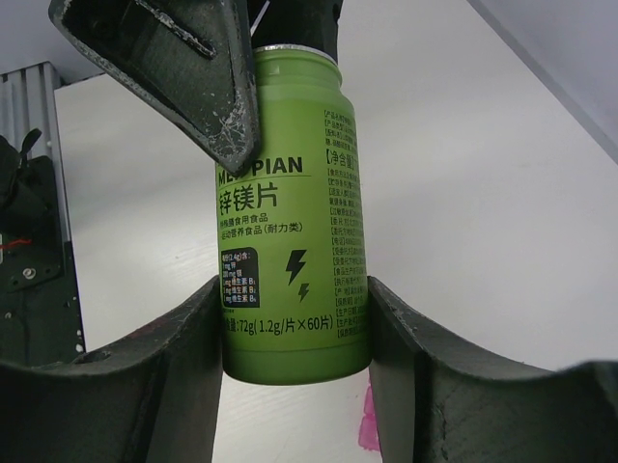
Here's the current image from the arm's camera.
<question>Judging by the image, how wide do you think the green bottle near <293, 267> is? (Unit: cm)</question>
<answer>5 cm</answer>
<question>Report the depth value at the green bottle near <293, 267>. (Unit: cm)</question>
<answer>11 cm</answer>
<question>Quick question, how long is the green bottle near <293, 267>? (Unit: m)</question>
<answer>0.10 m</answer>
